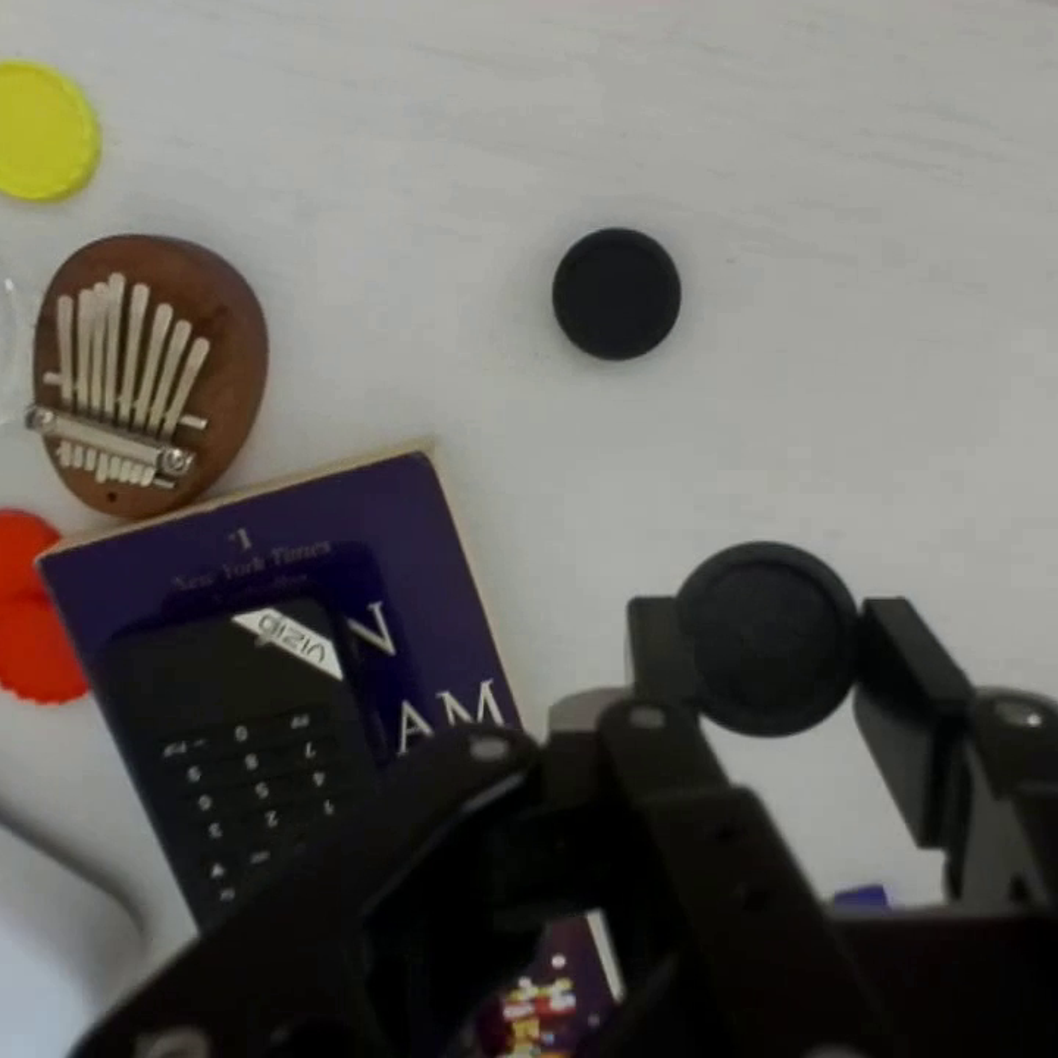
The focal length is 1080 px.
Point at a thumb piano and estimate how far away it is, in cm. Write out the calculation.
Location: (224, 340)
Edge pixels: (141, 518), (159, 237)
Size in the image = √((159 - 141)² + (518 - 237)²) = 282 px
True size ≈ 6.8 cm
Depth = focal length · true size / size in the image = 1080 · 6.8 / 282 = 26.0 cm
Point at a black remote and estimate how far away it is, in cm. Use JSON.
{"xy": [266, 763], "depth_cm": 24.5}
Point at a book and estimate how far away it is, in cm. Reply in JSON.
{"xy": [429, 589], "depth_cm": 25.6}
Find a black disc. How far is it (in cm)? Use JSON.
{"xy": [766, 629], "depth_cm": 16.9}
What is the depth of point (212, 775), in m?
0.25
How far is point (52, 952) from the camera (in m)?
0.28
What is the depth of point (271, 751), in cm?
24.4
